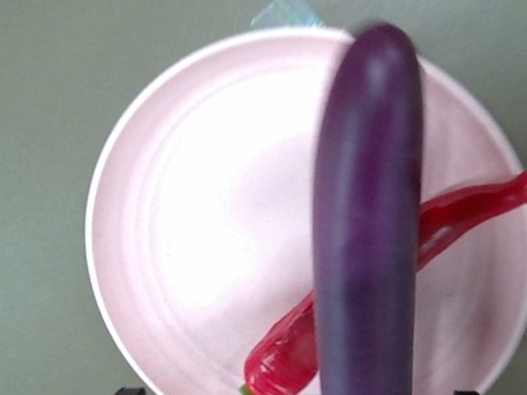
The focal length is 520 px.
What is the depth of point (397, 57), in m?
0.136
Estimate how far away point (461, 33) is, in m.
0.219
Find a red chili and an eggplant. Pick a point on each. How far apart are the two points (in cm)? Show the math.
Red chili: pixel (281, 366), depth ≈ 22.9 cm
Eggplant: pixel (366, 190), depth ≈ 14.2 cm
Gap in the image plane ≈ 8.2 cm
Depth gap = 22.9 − 14.2 = 8.7 cm
Total distance = √(gap in the image plane² + depth gap²) = √(8.2² + 8.7²) = 12.0 cm
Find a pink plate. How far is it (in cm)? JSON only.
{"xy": [198, 221], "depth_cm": 24.0}
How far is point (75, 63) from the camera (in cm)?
23.8
